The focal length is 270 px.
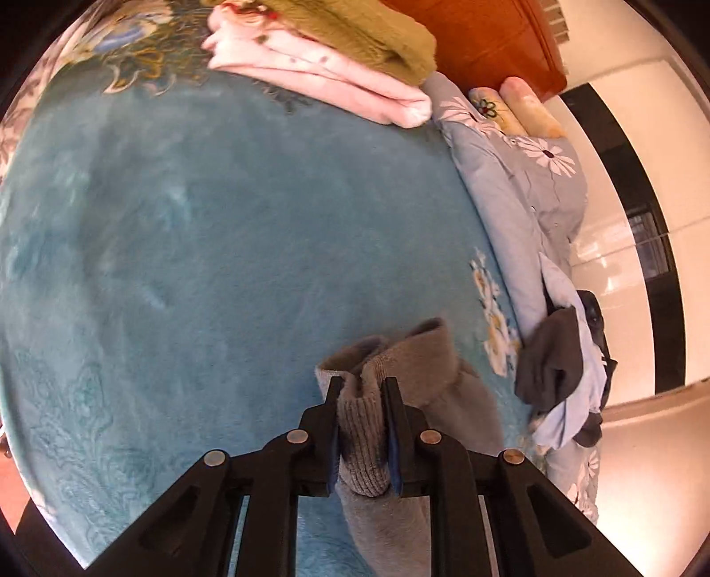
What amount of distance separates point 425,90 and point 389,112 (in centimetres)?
29.5

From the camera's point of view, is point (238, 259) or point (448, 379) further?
point (448, 379)

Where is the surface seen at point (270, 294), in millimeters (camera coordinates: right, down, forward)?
(-50, -10, 148)

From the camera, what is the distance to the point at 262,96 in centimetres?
17.4

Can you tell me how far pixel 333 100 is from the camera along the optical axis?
228mm

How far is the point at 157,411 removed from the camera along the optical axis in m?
0.094

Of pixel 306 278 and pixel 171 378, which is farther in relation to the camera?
pixel 306 278

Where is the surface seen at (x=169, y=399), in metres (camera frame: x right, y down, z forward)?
(-0.088, 0.040, 0.099)

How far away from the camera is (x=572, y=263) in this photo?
1.298 m

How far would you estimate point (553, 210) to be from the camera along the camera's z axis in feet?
2.148

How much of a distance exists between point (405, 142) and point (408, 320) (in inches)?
10.43

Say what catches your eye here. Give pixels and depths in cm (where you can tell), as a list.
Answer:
- teal blanket (199, 244): 12.5 cm
- grey garment (368, 426): 9.3 cm
- wooden headboard (483, 40)
- grey floral quilt (510, 187): 40.0 cm

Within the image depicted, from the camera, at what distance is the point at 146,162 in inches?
4.19

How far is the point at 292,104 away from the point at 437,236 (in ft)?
0.696

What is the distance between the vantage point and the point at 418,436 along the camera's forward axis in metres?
0.074

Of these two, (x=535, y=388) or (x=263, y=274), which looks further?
(x=535, y=388)

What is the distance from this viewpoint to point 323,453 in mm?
71

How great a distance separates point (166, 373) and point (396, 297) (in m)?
0.174
